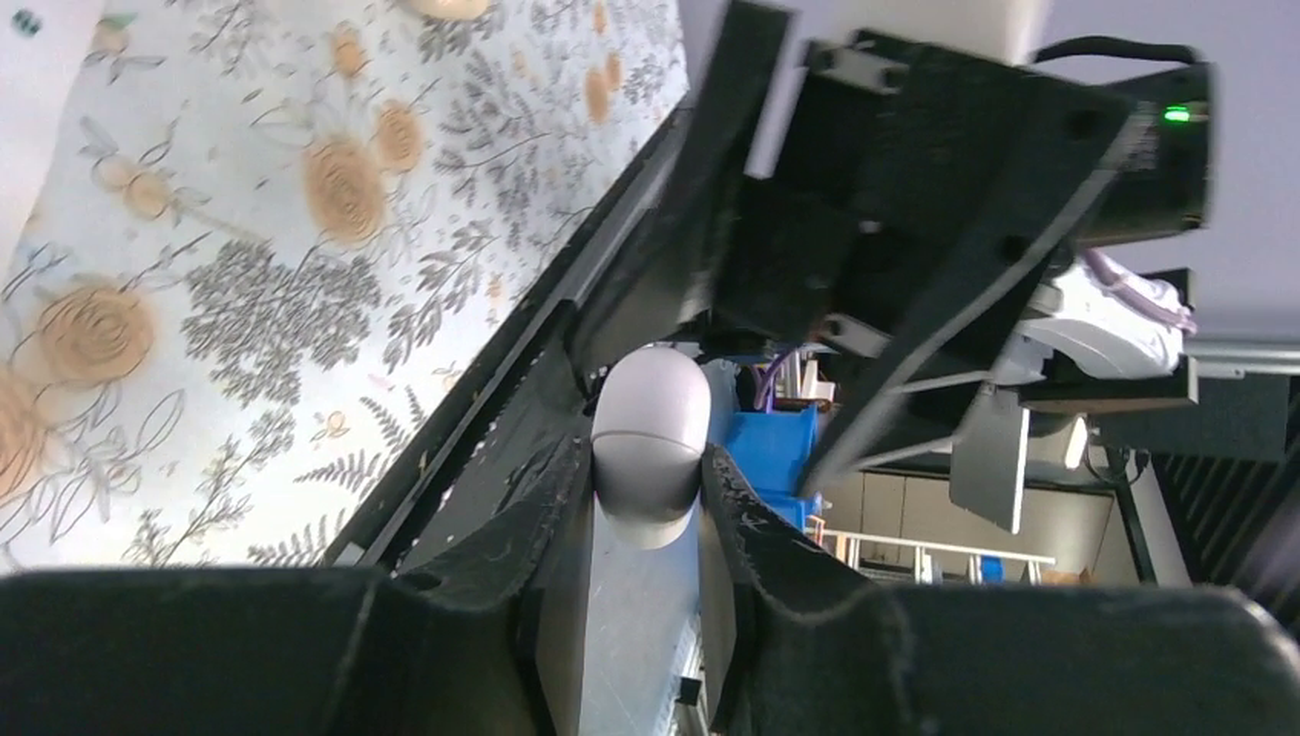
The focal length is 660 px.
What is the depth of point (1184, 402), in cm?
43.3
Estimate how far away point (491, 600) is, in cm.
6.4
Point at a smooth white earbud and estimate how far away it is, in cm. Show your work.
Location: (652, 407)
Edges: (631, 543), (663, 348)
Span in the image = sqrt((663 - 631)**2 + (543 - 348)**2) = 198 px
Real span ~ 4.2 cm
Depth = focal length * real span / span in the image = 660 * 4.2 / 198 = 14.0 cm
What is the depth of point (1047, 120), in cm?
16.1
